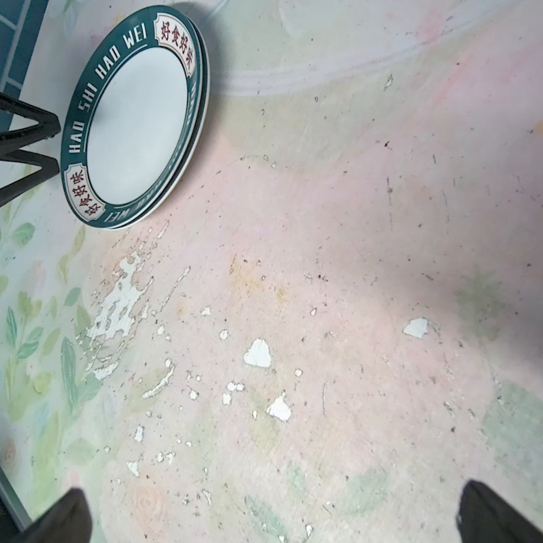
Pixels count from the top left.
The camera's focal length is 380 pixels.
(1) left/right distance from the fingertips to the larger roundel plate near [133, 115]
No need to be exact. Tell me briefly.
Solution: Estimate: 12cm to the left.
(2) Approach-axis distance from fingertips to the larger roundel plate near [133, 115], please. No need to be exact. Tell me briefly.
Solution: Something like 31cm.
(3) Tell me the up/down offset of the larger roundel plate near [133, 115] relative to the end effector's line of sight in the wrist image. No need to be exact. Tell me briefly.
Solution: Approximately 7cm up.
